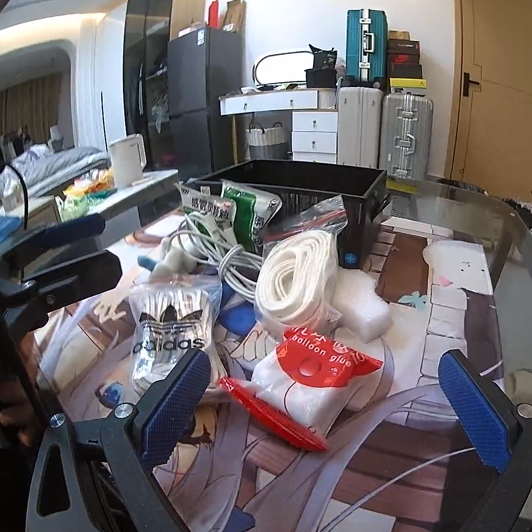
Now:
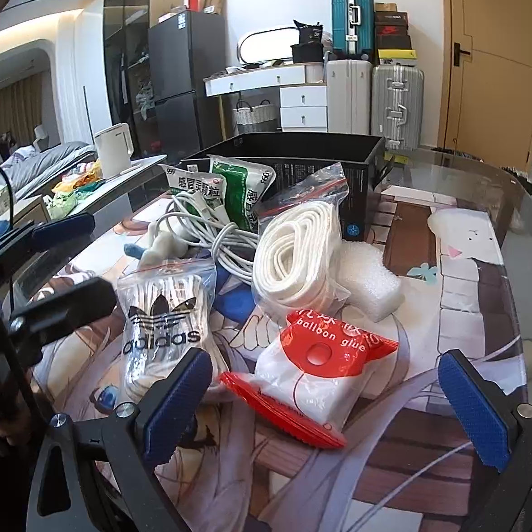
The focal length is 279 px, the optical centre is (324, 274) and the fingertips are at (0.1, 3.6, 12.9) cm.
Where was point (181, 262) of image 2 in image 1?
[190, 277]
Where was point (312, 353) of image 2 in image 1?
[303, 366]
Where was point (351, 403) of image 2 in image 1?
[337, 412]
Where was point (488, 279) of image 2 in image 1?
[476, 308]
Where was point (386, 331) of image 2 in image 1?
[373, 351]
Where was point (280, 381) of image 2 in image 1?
[273, 388]
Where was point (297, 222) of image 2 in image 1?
[299, 248]
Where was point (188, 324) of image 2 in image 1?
[194, 332]
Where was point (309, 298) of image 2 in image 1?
[305, 317]
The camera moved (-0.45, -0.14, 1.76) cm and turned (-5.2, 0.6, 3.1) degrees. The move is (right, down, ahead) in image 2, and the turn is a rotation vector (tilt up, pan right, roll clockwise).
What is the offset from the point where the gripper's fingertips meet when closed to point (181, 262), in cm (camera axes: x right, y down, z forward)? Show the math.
Match in image 1: (190, 277)
Lens distortion: too large to triangulate
Depth ≈ 18.9 cm
Right of the camera ≈ -10.7 cm
Down from the camera ≈ -0.9 cm
Offset = (right, down, depth) − fingertips = (-10.7, -0.9, 18.9) − (0.1, 3.6, 12.9) = (-10.8, -4.5, 6.0) cm
Between the fingers? no
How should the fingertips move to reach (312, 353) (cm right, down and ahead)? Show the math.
Match in image 1: (303, 366)
Lens distortion: small
Without the rotation = (303, 366) rotated by (5.2, -0.6, -3.1) degrees = (305, 340)
Disparity in y = 340 − 353 = -13 px
Pixels from centre = 340 − 274 = 66 px
Depth = (focal length × move down − pixels from centre × move ahead) ÷ disparity = (279 × (-0.14) − 66 × 1.76) ÷ (-13) = (-39.06 − 116.16) ÷ (-13) = -155.22 ÷ (-13) = 11.9 cm
Right of the camera ≈ -0.6 cm
Down from the camera ≈ 3.5 cm
Offset = (right, down, depth) − fingertips = (-0.6, 3.5, 11.9) − (0.1, 3.6, 12.9) = (-0.7, -0.1, -1.0) cm
Between the fingers? yes
